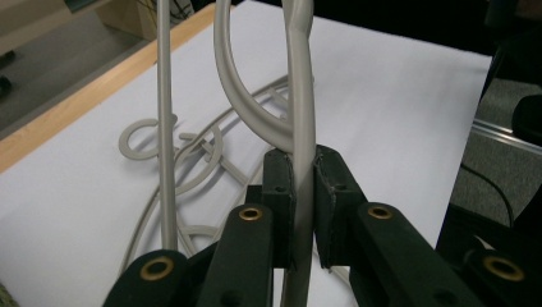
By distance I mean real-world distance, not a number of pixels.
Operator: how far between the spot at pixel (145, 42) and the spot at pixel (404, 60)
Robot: About 164.2 cm
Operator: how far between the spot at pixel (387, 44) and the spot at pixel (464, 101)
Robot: About 16.8 cm
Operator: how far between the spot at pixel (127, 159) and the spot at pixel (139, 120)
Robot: About 6.0 cm
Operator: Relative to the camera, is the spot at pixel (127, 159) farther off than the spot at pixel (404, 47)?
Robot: No
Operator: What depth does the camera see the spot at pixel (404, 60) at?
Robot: About 45.8 cm
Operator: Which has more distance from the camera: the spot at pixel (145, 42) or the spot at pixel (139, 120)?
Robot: The spot at pixel (145, 42)
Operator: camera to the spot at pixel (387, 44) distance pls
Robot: About 48.9 cm
